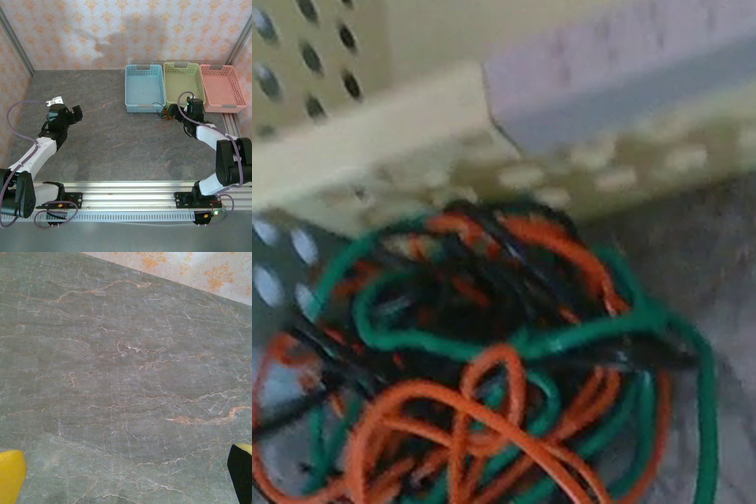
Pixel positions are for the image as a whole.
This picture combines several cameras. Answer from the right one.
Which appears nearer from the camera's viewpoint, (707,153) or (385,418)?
(385,418)

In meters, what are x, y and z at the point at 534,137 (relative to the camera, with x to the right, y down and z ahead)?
(0.004, -0.016, 0.114)

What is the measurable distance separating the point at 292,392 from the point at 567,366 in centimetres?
7.4

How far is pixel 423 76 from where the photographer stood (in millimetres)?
215

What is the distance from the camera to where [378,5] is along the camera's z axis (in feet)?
0.733

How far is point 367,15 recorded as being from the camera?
0.708ft

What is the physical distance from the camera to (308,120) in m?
0.176

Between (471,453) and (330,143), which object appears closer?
(330,143)

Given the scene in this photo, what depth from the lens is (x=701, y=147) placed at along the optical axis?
0.505ft

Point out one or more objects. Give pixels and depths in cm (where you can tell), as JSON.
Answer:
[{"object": "perforated yellow basket", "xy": [339, 153], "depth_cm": 12.0}, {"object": "cables", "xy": [483, 410]}]

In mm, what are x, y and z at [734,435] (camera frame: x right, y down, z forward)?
(46, 37, 163)

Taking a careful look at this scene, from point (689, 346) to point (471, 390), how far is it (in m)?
0.054

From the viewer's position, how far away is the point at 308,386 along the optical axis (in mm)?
167

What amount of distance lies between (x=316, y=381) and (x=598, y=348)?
0.063 metres

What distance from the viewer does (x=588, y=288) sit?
0.143m

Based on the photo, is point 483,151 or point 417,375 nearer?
point 483,151

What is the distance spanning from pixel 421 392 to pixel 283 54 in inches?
3.42

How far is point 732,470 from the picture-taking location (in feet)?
0.530
